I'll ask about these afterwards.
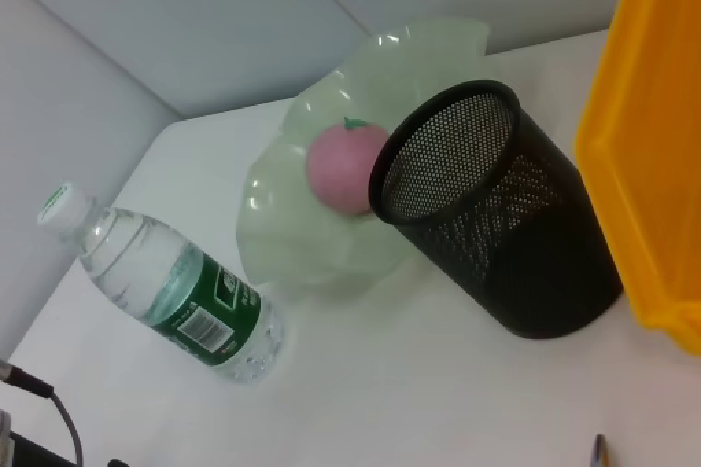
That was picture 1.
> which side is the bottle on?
Left
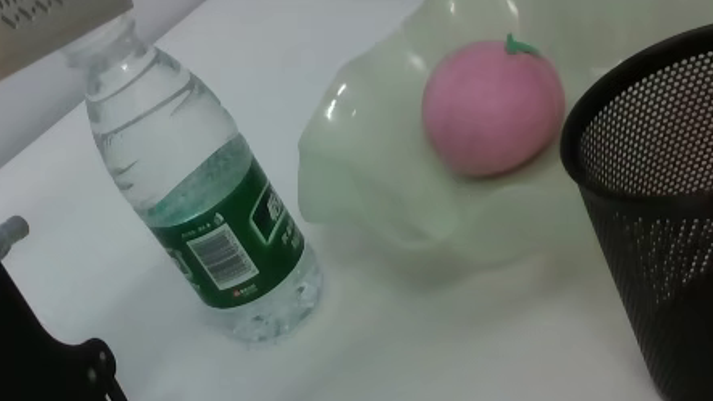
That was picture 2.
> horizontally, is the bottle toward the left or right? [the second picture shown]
Left
